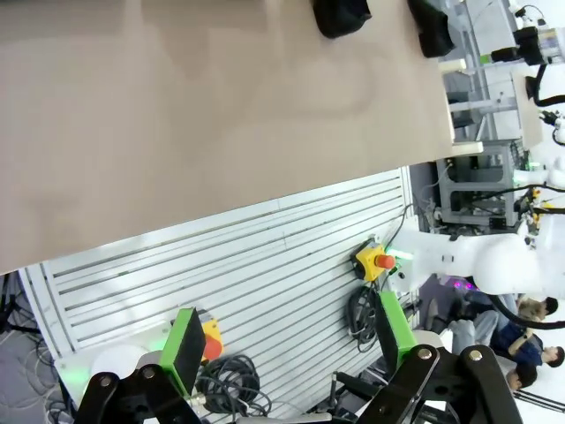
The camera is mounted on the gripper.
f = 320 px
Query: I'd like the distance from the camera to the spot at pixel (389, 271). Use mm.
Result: ~882 millimetres
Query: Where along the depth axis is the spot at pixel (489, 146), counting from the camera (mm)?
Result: ~2135 millimetres
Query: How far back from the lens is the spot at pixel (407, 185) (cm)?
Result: ~99.3 centimetres
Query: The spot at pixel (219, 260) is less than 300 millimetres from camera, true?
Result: No
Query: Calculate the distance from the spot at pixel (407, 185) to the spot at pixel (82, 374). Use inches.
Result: ~39.7 inches
